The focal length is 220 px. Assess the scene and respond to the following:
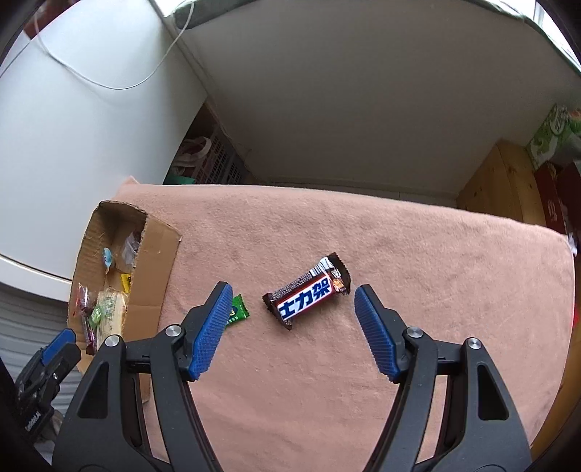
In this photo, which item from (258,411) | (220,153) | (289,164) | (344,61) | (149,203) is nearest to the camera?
(258,411)

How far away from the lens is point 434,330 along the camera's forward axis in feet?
0.54

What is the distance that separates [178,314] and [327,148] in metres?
0.73

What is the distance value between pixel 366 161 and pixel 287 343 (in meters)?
0.77

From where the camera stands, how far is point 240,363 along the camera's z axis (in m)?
0.20

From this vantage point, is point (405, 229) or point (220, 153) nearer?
point (405, 229)

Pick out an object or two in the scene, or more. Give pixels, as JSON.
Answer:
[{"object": "wooden cabinet", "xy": [504, 181]}]

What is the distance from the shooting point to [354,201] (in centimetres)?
22.8

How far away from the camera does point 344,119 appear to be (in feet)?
2.04

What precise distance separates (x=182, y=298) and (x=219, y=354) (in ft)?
0.26

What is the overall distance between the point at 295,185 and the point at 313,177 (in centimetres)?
11.0

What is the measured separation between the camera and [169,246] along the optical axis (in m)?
0.24

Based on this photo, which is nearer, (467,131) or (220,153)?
(467,131)

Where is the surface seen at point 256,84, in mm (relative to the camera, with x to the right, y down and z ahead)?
(-101, -413, 536)

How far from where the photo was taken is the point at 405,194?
939 mm

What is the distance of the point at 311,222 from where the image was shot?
228 mm

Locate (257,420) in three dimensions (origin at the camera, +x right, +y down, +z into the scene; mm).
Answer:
(-35, 200, 168)

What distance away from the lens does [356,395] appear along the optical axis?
0.532 feet
